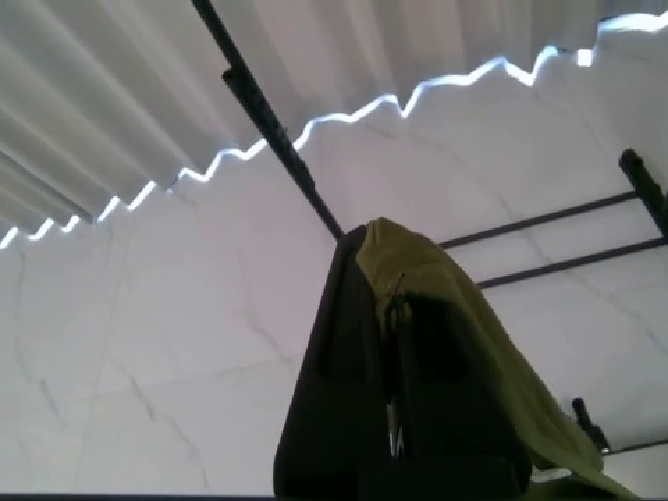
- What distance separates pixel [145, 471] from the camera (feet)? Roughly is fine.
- It's 4 feet away.
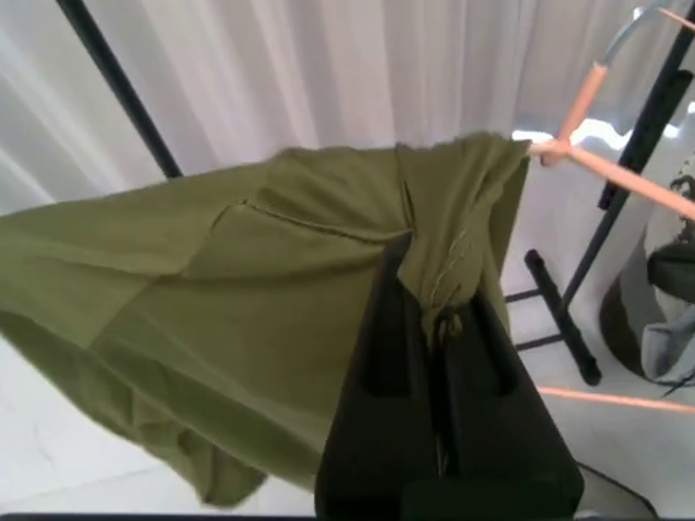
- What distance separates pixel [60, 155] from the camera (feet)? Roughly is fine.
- It's 5 feet away.
